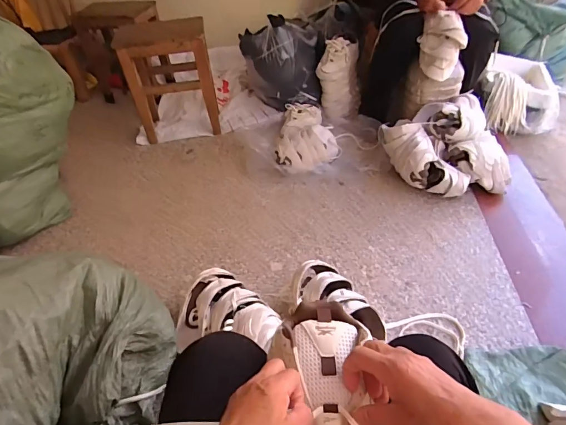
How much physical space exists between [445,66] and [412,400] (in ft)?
3.914

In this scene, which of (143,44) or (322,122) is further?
(322,122)

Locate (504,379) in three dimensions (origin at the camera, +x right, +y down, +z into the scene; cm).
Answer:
(47.2, 35.6, 81.7)

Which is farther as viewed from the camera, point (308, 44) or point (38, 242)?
point (308, 44)

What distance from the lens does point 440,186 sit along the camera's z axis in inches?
48.11

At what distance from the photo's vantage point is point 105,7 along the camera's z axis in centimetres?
180.5

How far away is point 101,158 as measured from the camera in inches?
62.00

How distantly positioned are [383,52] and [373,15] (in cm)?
35.4

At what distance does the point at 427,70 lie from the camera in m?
1.267

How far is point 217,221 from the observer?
123.6cm

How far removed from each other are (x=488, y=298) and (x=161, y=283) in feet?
2.847

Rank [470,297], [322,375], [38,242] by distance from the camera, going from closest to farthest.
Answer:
[322,375] < [470,297] < [38,242]

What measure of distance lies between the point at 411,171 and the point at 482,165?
0.737 feet

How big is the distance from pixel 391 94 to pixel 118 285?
46.90 inches

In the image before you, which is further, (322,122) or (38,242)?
(322,122)

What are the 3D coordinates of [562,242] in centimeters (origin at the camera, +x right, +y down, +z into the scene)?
(86.1, 9.3, 117.9)

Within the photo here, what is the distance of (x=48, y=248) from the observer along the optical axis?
1.185 m

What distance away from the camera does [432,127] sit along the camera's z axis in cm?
127.2

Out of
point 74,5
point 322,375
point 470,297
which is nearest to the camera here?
point 322,375

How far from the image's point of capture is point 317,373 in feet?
1.308

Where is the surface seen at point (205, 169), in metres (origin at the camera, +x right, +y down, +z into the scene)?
(-0.296, -0.164, 1.472)

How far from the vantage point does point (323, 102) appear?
1667 millimetres

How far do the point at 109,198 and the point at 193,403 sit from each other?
3.484ft
